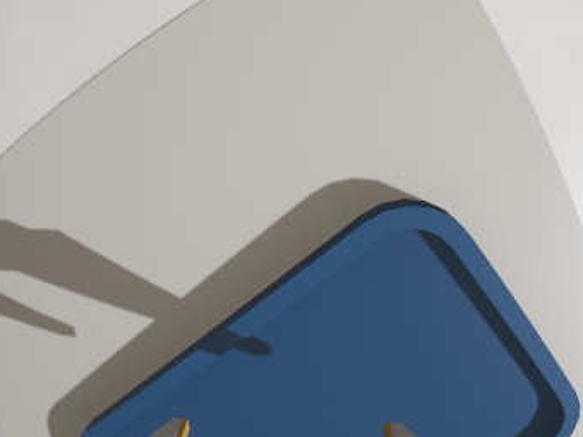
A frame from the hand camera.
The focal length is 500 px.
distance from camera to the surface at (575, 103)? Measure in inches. Roughly 6.3 in.
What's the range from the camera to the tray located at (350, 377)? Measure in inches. Its depth is about 7.5 in.
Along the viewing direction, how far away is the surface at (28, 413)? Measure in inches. Its depth is about 8.3 in.
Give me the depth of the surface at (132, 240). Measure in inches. Depth: 7.2 in.
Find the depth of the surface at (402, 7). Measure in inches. 6.1 in.
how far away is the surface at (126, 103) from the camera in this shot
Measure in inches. Roughly 6.6 in from the viewpoint.
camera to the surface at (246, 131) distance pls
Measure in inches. 6.7 in from the camera.
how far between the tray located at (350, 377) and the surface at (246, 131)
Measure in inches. 4.1 in
